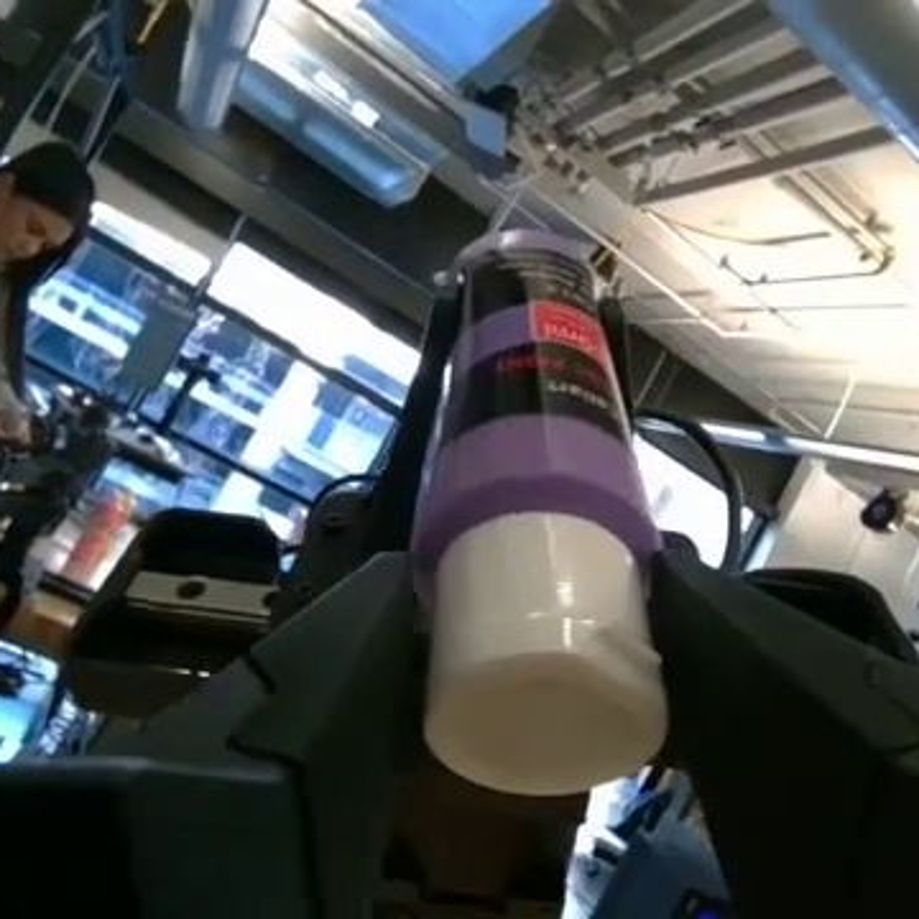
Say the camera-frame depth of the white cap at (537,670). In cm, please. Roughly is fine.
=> 9 cm
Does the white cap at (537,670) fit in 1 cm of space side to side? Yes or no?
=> No
